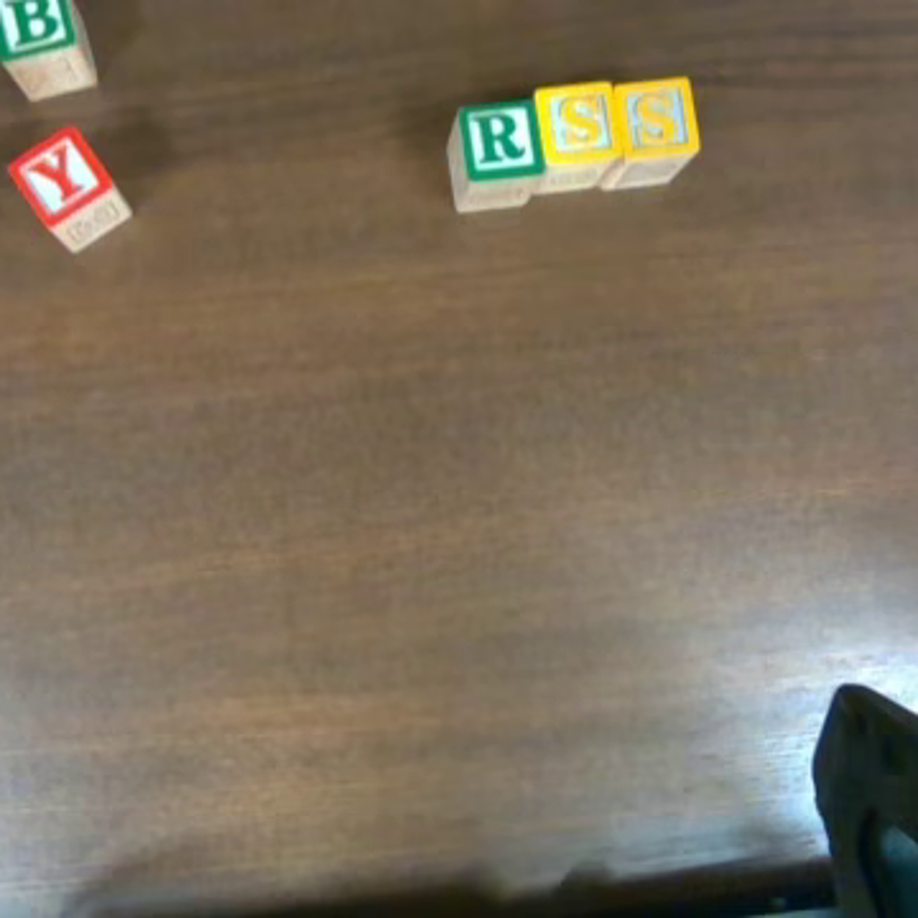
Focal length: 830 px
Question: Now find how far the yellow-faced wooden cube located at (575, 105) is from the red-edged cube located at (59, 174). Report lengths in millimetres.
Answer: 196 millimetres or so.

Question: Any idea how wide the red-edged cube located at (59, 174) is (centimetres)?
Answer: Just about 3.0 centimetres.

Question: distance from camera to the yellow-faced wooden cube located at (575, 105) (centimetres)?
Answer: Close to 31.5 centimetres.

